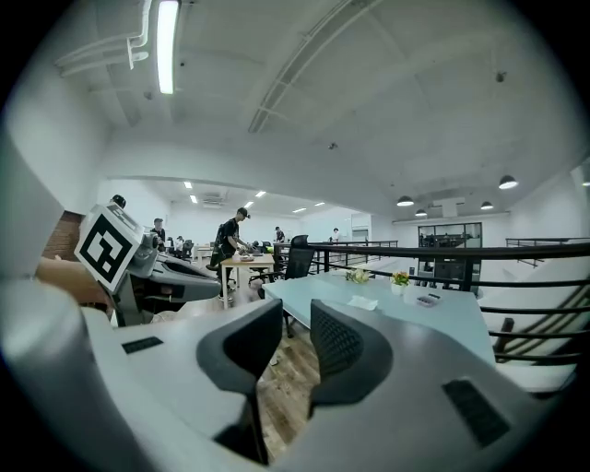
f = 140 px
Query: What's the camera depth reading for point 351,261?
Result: Its depth is about 15.1 ft.
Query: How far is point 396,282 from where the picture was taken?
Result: The depth is 2.3 ft.
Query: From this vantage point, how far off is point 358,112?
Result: I'd estimate 6.7 ft.
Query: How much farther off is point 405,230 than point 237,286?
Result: Point 405,230 sits 9.2 ft further back.
